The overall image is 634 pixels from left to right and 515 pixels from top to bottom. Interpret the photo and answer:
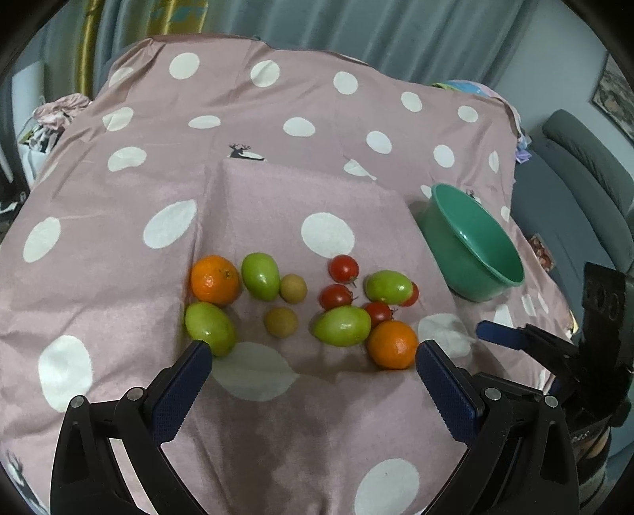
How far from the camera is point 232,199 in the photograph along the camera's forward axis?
10.93 inches

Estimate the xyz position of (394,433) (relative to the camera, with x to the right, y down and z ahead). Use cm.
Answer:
(6.9, 14.0, 16.8)

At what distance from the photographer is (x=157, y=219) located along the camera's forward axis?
0.753 feet

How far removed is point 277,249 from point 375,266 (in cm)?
11.8

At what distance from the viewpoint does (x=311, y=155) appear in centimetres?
42.2

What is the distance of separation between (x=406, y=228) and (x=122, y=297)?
348mm

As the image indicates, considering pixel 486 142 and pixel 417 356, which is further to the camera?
pixel 486 142

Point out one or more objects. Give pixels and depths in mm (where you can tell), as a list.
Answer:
- grey sofa (575,186)
- empty green bowl (472,246)
- pink spotted cloth (119,190): 235 mm

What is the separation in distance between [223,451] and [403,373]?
154 mm

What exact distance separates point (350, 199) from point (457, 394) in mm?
314

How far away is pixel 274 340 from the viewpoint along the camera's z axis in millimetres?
207

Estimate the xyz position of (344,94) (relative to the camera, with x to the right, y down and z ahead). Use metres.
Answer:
(0.075, -0.439, 0.488)

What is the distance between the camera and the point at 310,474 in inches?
4.91

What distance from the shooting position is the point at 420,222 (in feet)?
1.116

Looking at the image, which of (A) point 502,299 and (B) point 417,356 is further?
(A) point 502,299

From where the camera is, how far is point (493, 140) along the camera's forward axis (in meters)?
0.519

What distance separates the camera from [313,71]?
44.5 cm

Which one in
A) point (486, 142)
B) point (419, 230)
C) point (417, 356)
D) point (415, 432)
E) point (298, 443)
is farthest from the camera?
point (486, 142)
